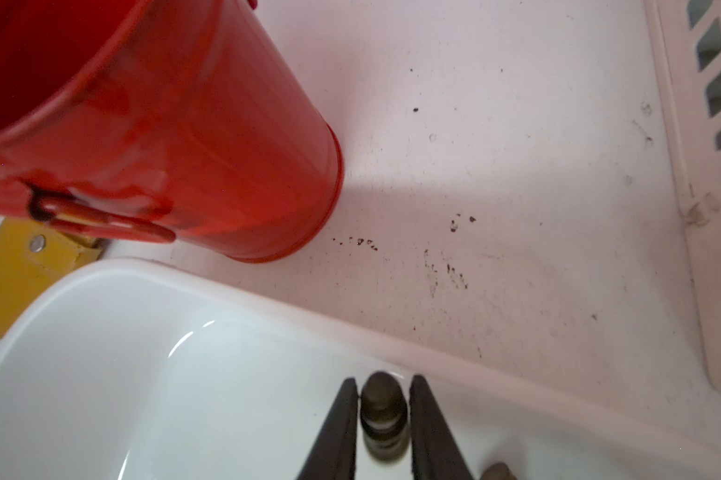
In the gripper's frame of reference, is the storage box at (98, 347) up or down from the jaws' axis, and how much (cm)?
It's 2.2 centimeters down.
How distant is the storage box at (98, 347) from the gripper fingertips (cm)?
My estimate: 13.3 centimeters.
